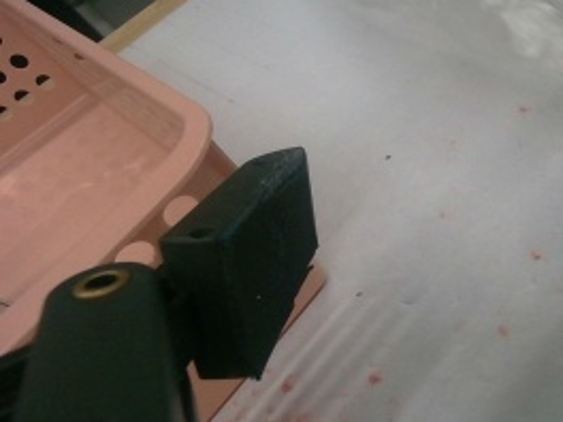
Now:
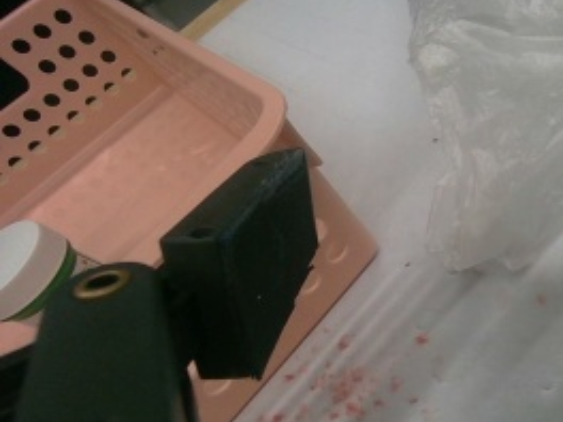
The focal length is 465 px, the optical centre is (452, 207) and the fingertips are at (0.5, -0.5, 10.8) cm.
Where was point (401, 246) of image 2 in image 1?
[352, 274]
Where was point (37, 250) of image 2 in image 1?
out of view
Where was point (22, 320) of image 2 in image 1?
out of view
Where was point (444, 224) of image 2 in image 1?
[399, 250]
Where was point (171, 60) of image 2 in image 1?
[90, 70]
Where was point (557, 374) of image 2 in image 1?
[522, 414]
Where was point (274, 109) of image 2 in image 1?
[196, 130]
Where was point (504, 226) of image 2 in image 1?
[463, 251]
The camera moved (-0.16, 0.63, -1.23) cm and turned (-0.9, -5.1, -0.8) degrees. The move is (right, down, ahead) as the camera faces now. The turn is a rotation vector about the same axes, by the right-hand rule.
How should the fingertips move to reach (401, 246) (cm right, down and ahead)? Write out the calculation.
Same point in image 1: (352, 274)
Lens distortion: small
Without the rotation = (352, 274) rotated by (0.9, 5.1, 0.8) degrees = (394, 265)
Disparity in y = 265 − 246 = 19 px
Pixels from centre = 265 − 207 = 58 px
Depth = (focal length × move down − pixels from centre × move ahead) / disparity = (465 × 0.63 − 58 × (-1.23)) / 19 = (292.95 − (-71.34)) / 19 = 364.29 / 19 = 19.2 cm
Right of the camera = (x − centre x) × depth / focal length = (401 − 452) × 19.2 / 465 = -2.1 cm
Down from the camera = (y − centre y) × depth / focal length = (246 − 207) × 19.2 / 465 = 1.6 cm
Offset = (right, down, depth) − fingertips = (-2.1, 1.6, 19.2) − (0.5, -0.5, 10.8) = (-2.6, 2.1, 8.4) cm
Between the fingers? no
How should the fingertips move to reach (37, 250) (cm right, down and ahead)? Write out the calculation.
Same point in image 1: out of view, so can't triangulate
Depth ≈ 18.1 cm
Right of the camera ≈ -16.4 cm
Down from the camera ≈ 1.7 cm
Offset = (right, down, depth) − fingertips = (-16.4, 1.7, 18.1) − (0.5, -0.5, 10.8) = (-16.9, 2.2, 7.3) cm
Between the fingers? no
